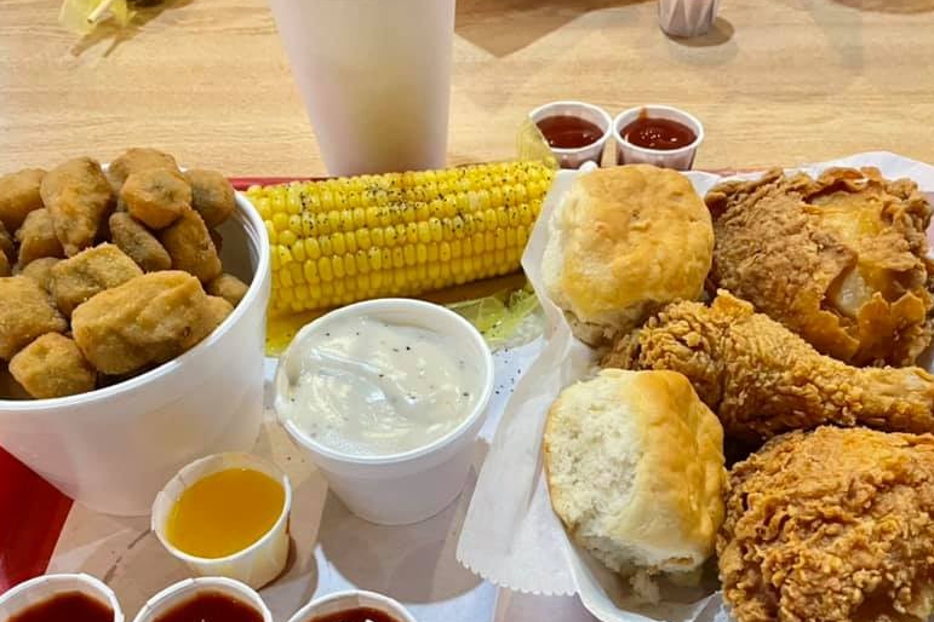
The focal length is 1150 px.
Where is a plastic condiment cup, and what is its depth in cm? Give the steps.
Location: (404, 470)
Endpoints: (391, 523), (401, 298)
Apparent size = sqrt((401 - 391)^2 + (523 - 298)^2) = 225 px
Physical size: about 8.6 cm
Distance = focal length * physical size / apparent size = 1150 * 8.6 / 225 = 44.0 cm
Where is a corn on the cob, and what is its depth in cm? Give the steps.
Location: (397, 231)
Endpoints: (274, 253), (540, 205)
Apparent size = sqrt((540 - 274)^2 + (253 - 205)^2) = 270 px
Physical size: about 12.5 cm
Distance = focal length * physical size / apparent size = 1150 * 12.5 / 270 = 53.2 cm
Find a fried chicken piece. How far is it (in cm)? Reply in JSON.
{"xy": [779, 375], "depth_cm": 40.4}
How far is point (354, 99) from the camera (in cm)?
55.0
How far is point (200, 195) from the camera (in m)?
0.446
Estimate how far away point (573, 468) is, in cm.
38.6
